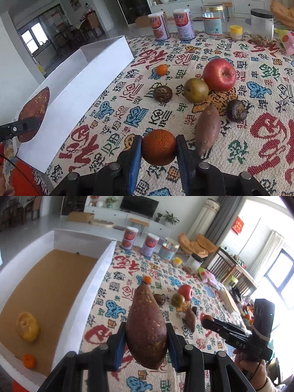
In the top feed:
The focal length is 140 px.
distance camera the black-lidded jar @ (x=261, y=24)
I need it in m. About 0.304 metres.
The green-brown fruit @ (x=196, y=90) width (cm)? About 4.7 centimetres.
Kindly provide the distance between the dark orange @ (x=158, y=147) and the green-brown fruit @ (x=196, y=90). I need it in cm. About 16.6 centimetres.
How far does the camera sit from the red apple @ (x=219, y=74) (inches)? About 9.4 inches.
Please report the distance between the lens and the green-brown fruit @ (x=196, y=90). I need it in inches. About 9.7 inches.
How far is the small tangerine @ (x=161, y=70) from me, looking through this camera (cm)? About 36.0 centimetres.
